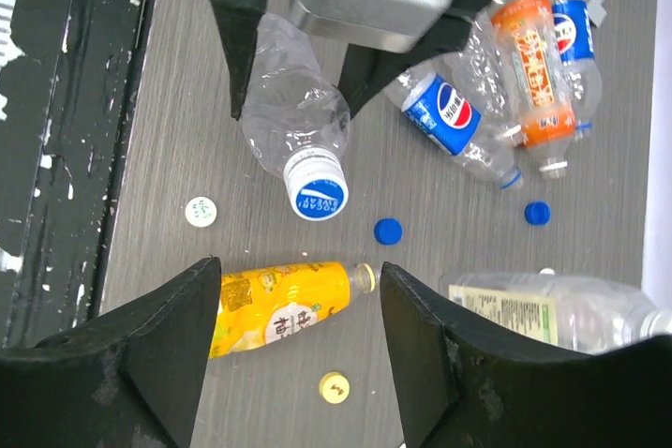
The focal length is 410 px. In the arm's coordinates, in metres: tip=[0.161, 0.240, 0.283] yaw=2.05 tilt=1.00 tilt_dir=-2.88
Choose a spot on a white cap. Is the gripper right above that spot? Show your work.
White cap: at (316, 185)
Where the gripper would land: (215, 261)
Offset right in the image ≈ 0.022 m
Offset up in the image ≈ 0.039 m
Image right, in the arm's axes = (cos(yaw), sin(yaw)) = (cos(2.05), sin(2.05)) = (-0.461, 0.887)
Image up, in the arm's axes = (-sin(yaw), cos(yaw)) = (-0.887, -0.461)
Move = offset right × image right + offset up × image up = 0.022 × (-0.461, 0.887) + 0.039 × (-0.887, -0.461) = (-0.045, 0.002) m
Target = tip + move = (0.161, 0.240) + (-0.045, 0.002) = (0.116, 0.242) m
Distance to move = √((-0.045)² + 0.002²) = 0.045 m
Lined up (within 0.02 m)? 0.045 ≥ 0.02, so no
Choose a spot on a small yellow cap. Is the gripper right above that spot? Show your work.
Small yellow cap: at (335, 387)
Where the gripper would land: (215, 261)
Offset right in the image ≈ 0.125 m
Offset up in the image ≈ -0.131 m
Image right, in the arm's axes = (cos(yaw), sin(yaw)) = (cos(2.05), sin(2.05)) = (-0.461, 0.887)
Image up, in the arm's axes = (-sin(yaw), cos(yaw)) = (-0.887, -0.461)
Move = offset right × image right + offset up × image up = 0.125 × (-0.461, 0.887) + (-0.131) × (-0.887, -0.461) = (0.059, 0.171) m
Target = tip + move = (0.161, 0.240) + (0.059, 0.171) = (0.220, 0.411) m
Distance to move = √(0.059² + 0.171²) = 0.181 m
Lined up (within 0.02 m)? 0.181 ≥ 0.02, so no
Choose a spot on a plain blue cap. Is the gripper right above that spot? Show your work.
Plain blue cap: at (387, 231)
Where the gripper would land: (215, 261)
Offset right in the image ≈ 0.184 m
Offset up in the image ≈ 0.034 m
Image right, in the arm's axes = (cos(yaw), sin(yaw)) = (cos(2.05), sin(2.05)) = (-0.461, 0.887)
Image up, in the arm's axes = (-sin(yaw), cos(yaw)) = (-0.887, -0.461)
Move = offset right × image right + offset up × image up = 0.184 × (-0.461, 0.887) + 0.034 × (-0.887, -0.461) = (-0.115, 0.148) m
Target = tip + move = (0.161, 0.240) + (-0.115, 0.148) = (0.046, 0.388) m
Distance to move = √((-0.115)² + 0.148²) = 0.187 m
Lined up (within 0.02 m)? 0.187 ≥ 0.02, so no
